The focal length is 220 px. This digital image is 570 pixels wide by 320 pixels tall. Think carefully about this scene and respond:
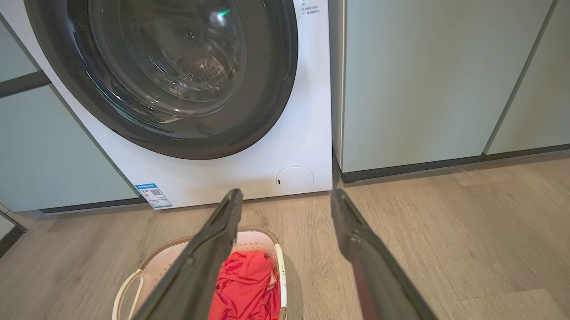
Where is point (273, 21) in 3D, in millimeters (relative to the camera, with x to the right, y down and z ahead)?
(-16, -234, 370)

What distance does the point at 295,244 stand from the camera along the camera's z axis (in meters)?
0.598

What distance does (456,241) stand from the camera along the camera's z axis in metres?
0.532

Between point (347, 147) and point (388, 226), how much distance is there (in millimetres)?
246

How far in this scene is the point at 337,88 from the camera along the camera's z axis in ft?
1.697

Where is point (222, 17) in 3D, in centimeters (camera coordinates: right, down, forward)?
(-11.0, -26.1, 40.0)

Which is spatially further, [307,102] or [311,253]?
[311,253]

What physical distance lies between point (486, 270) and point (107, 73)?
3.077 ft

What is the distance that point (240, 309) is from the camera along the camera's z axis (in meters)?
0.431

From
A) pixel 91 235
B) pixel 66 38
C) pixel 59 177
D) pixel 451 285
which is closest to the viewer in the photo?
pixel 66 38

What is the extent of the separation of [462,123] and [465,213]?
0.247m

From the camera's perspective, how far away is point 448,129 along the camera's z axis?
22.97 inches

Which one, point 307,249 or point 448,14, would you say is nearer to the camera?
point 448,14

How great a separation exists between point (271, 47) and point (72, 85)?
1.381 ft

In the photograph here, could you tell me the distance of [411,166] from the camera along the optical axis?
664 mm

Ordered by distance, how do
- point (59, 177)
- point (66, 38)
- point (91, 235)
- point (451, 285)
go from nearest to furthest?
1. point (66, 38)
2. point (451, 285)
3. point (59, 177)
4. point (91, 235)

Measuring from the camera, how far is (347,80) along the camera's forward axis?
491mm

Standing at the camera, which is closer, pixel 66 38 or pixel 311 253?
pixel 66 38

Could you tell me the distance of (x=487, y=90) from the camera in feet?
1.711

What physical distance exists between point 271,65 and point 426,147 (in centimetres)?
49.9

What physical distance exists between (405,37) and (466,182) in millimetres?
509

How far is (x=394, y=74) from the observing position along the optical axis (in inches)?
19.14

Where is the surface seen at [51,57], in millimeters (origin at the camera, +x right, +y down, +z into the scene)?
(-442, -194, 397)
